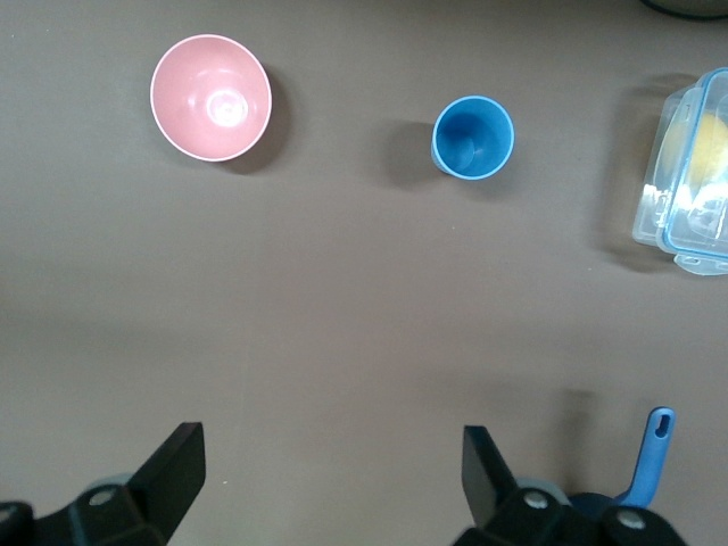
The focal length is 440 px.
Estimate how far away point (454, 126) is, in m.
0.522
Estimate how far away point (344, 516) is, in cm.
62.7
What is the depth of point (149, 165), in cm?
55.1
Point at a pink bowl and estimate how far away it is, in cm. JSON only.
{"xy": [211, 88], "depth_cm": 52.5}
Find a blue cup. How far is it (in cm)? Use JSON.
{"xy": [473, 135], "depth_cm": 52.6}
